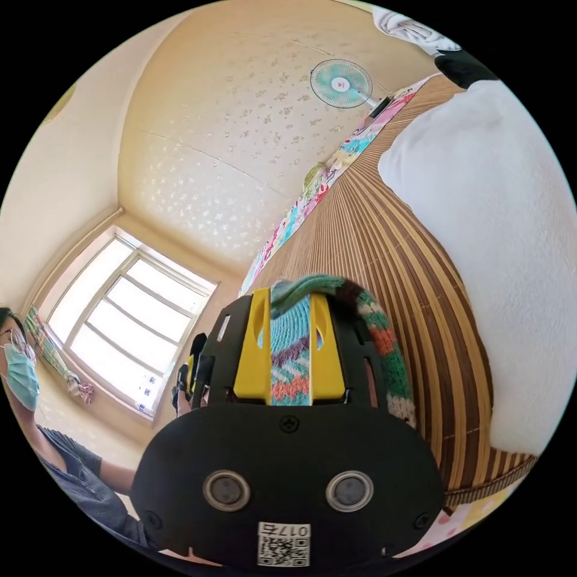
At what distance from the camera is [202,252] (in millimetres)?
2366

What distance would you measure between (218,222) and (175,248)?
0.993 meters

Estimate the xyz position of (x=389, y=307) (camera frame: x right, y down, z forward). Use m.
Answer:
(0.106, 0.013, 0.158)

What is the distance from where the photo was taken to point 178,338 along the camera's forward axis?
190.8 cm

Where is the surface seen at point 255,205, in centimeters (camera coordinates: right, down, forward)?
(-36.5, -97.8, 167.7)

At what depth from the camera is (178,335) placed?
193.6 cm

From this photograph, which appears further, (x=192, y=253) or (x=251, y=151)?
(x=192, y=253)

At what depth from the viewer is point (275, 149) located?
1.195m

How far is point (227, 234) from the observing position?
6.654ft

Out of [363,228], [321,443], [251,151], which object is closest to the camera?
[321,443]

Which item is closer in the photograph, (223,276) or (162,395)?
(162,395)

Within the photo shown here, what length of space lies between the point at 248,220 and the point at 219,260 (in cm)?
90.5

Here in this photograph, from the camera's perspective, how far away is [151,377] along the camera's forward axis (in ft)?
4.770

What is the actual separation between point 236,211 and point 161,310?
1666 millimetres

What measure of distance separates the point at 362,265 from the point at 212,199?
2051 mm

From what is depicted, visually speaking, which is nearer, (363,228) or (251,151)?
(363,228)

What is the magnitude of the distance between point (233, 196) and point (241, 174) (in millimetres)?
271

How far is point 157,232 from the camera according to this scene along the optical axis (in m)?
2.160

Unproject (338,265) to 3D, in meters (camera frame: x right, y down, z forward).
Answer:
(0.093, -0.056, 0.301)

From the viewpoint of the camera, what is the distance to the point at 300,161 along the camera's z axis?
1251 millimetres

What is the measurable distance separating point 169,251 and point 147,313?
998 mm

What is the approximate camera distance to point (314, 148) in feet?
3.706

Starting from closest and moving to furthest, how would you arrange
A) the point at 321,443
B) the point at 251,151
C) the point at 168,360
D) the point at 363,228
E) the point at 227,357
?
the point at 321,443, the point at 227,357, the point at 363,228, the point at 251,151, the point at 168,360
